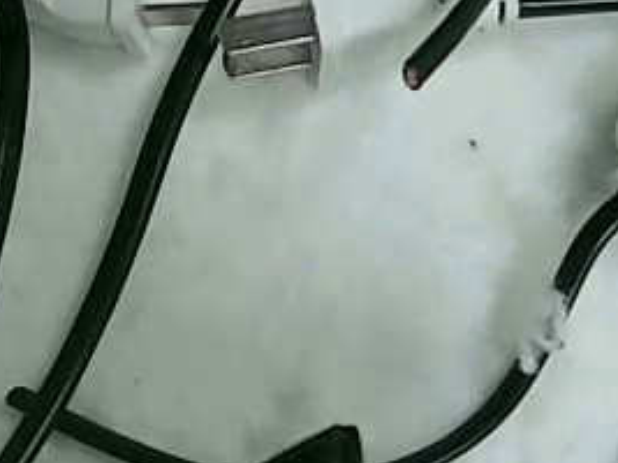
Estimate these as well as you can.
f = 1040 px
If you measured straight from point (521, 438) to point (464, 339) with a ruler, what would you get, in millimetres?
I'd say 20 millimetres.

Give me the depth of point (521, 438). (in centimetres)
Close to 17.5 centimetres.

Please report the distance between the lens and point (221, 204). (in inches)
Point (221, 204) sits about 7.7 inches away.

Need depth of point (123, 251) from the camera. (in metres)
Looks like 0.185 metres.

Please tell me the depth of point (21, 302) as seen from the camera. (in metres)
About 0.193 metres.

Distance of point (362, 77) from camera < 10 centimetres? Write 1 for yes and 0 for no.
0

